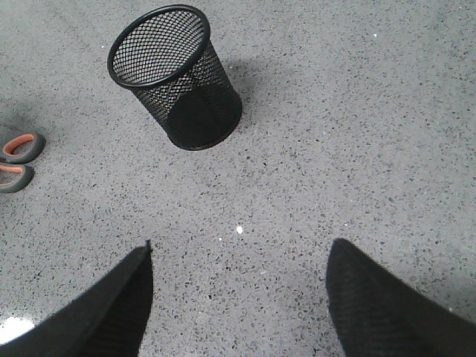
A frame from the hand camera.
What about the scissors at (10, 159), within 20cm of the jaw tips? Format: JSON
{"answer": false}
